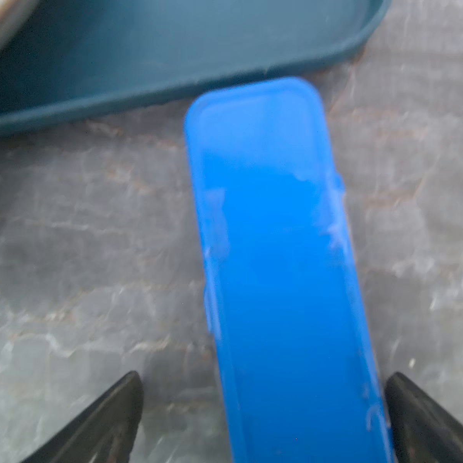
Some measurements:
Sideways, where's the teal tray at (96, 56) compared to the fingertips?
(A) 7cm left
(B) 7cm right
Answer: A
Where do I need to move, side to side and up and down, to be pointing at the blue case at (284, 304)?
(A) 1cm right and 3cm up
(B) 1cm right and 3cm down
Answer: A
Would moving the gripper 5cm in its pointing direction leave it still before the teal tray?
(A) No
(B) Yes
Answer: B
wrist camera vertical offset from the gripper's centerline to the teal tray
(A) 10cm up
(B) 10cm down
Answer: A
